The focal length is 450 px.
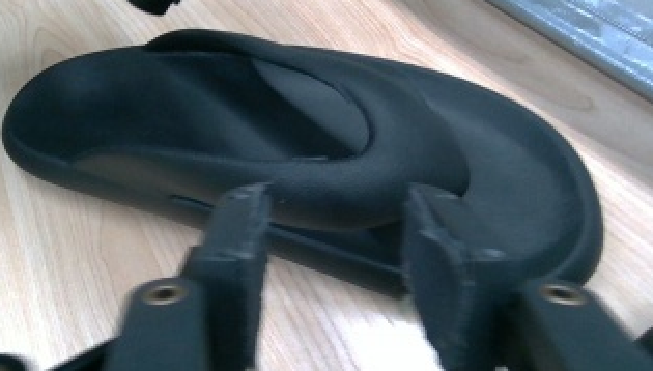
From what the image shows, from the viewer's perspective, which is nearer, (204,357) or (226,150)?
(204,357)

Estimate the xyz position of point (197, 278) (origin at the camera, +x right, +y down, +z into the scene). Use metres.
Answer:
(-0.021, 0.015, 0.072)

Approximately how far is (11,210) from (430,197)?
0.227m

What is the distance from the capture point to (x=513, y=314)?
73mm

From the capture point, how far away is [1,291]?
19.9cm

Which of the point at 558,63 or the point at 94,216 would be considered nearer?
the point at 94,216

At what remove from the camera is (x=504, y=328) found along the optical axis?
0.245ft

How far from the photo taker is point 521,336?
2.73 inches

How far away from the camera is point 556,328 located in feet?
0.208

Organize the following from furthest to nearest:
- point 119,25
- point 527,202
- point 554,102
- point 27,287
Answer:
point 119,25
point 554,102
point 27,287
point 527,202

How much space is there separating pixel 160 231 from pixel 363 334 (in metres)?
0.105

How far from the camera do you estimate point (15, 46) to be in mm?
304

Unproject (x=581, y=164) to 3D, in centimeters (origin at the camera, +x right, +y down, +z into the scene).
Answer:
(10.2, -0.8, 18.7)

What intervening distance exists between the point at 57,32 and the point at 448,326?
33.8 cm

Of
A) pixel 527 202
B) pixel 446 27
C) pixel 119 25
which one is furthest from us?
pixel 119 25

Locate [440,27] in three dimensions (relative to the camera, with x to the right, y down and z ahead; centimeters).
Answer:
(6.6, -9.1, 26.7)

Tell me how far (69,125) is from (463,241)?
195mm

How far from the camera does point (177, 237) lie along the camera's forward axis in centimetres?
20.6

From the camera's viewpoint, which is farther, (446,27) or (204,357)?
(446,27)

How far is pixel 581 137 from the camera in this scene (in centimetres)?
21.5

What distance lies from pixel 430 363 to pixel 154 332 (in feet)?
0.428

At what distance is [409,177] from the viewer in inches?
5.65

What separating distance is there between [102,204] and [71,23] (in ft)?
0.552
